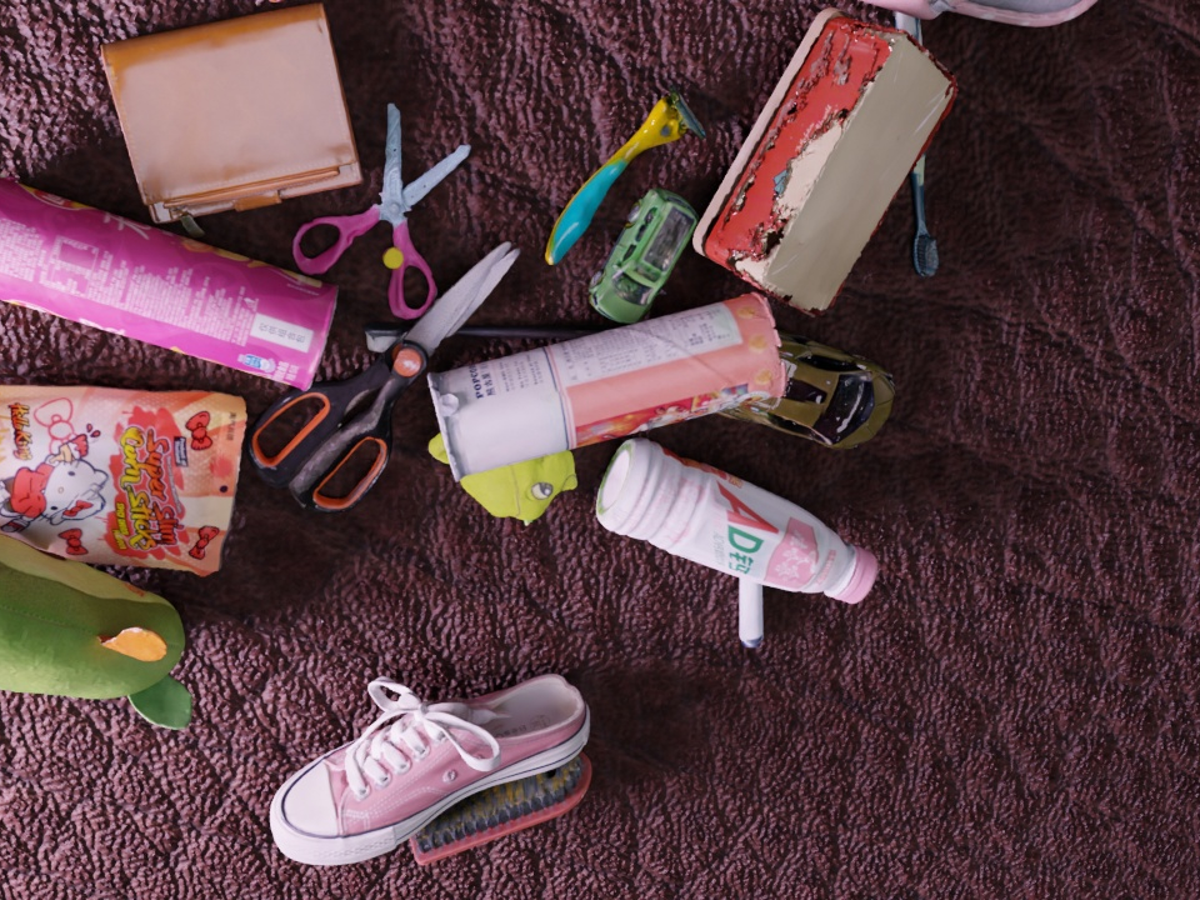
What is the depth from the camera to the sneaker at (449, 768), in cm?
81.0
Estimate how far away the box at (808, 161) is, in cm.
71.0
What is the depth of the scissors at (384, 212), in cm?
71.9
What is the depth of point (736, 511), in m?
0.77
